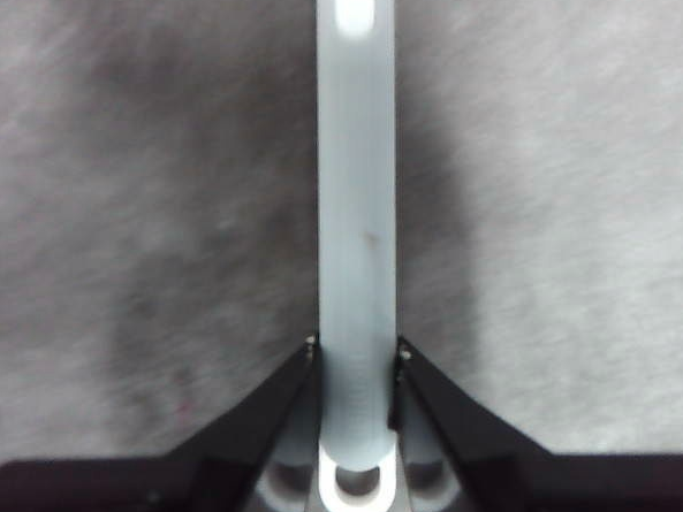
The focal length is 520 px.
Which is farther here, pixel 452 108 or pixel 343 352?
pixel 452 108

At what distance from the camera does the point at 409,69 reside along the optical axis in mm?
150

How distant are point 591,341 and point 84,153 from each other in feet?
0.48

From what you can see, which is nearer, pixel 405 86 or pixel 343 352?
pixel 343 352

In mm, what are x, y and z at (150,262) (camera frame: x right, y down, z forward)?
(-47, 2, 131)

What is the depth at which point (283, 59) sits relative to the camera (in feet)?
0.47

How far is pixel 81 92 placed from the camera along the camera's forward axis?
0.434ft

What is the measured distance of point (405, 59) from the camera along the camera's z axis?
15.0 centimetres

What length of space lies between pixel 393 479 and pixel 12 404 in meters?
0.09

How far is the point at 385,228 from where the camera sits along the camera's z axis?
0.12 meters

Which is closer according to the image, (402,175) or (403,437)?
(403,437)

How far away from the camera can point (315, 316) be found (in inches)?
5.38

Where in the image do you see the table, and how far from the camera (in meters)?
(579,204), 0.156 meters

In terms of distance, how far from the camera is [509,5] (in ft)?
0.52

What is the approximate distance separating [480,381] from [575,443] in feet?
0.11

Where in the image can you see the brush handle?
[355,204]

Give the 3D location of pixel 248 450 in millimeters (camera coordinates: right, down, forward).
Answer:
(-14, 30, 81)

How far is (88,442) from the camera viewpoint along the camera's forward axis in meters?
0.12

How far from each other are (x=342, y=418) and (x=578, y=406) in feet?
0.24
